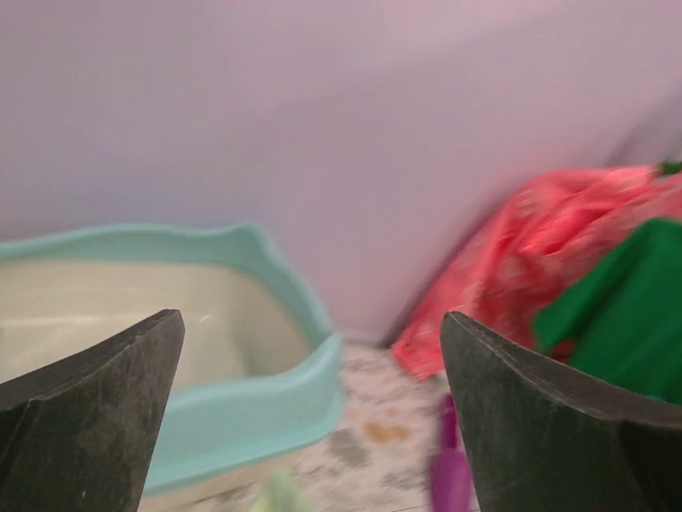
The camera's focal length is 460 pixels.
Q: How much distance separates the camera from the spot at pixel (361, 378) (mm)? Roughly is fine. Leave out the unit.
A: 721
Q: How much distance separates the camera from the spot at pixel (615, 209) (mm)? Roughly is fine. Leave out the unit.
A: 679
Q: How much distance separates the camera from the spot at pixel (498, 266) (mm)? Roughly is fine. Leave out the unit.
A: 728
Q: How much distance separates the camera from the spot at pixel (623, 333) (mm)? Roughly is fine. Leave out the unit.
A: 647
